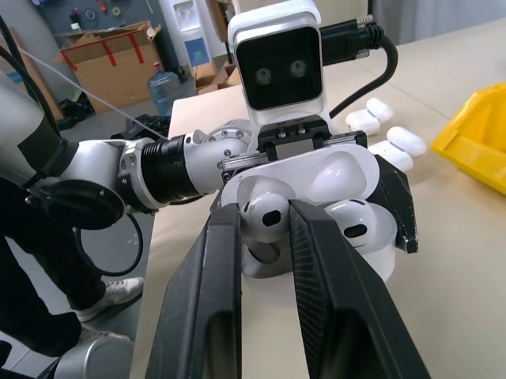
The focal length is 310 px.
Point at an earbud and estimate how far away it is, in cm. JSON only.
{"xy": [264, 215], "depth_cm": 10.1}
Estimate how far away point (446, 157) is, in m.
0.294
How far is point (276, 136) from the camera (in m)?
0.158
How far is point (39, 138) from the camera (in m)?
0.238
